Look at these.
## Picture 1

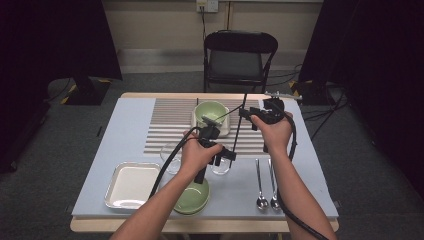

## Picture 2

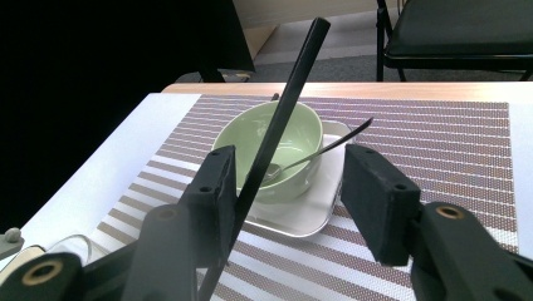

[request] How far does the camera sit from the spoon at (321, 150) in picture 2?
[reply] 23.3 cm.
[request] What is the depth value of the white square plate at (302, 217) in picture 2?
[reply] 28.0 cm.
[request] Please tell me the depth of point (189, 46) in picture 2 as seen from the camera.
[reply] 145.1 cm.
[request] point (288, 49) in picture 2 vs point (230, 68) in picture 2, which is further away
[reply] Point (288, 49) in picture 2.
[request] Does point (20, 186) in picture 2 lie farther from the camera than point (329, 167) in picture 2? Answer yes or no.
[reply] Yes.
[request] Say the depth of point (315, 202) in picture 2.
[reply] 28.7 cm.
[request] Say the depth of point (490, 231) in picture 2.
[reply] 22.0 cm.
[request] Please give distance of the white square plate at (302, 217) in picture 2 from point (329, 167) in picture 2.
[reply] 6.7 cm.
